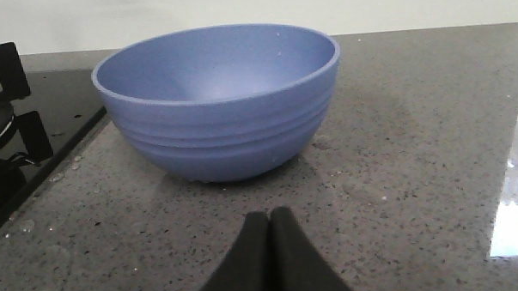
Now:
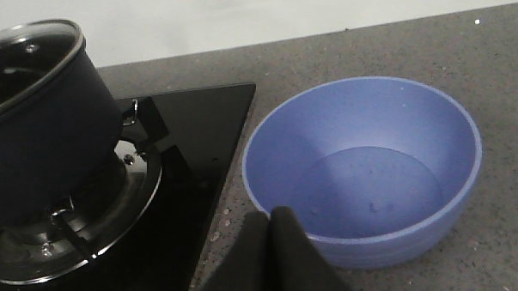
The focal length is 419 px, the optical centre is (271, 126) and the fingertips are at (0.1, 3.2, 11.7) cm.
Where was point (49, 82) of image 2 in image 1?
out of view
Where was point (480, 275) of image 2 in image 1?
[339, 193]
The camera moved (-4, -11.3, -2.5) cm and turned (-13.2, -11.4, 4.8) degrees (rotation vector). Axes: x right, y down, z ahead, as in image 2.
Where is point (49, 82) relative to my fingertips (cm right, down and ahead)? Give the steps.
In image 1: out of view, so can't triangulate
Depth by eye ≈ 28.3 cm
Right of the camera ≈ -14.8 cm
Down from the camera ≈ -2.9 cm
Offset = (right, down, depth) - fingertips = (-14.8, -2.9, 28.3) - (0.1, 3.2, 11.7) = (-14.9, -6.1, 16.6) cm
If I closed now, would that point be between the fingertips? no
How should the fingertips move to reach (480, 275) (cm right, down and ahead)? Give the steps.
In image 1: (339, 193)
Lens distortion: small
Corrected for the turn = (339, 193) rotated by (13.2, 11.4, -4.8) degrees = (429, 87)
Disparity in y = 87 - 275 = -188 px
Pixels from centre = 87 - 126 = -39 px
Depth = (focal length × move down - pixels from centre × move ahead) / disparity = (419 × (-11.3) - (-39) × (-2.5)) / (-188) = (-4734.7 - 97.5) / (-188) = -4832.2 / (-188) = 25.7 cm
Right of the camera ≈ 12.7 cm
Down from the camera ≈ 9.0 cm
Offset = (right, down, depth) - fingertips = (12.7, 9.0, 25.7) - (0.1, 3.2, 11.7) = (12.6, 5.8, 14.0) cm
If I closed now, would that point be between the fingertips? no
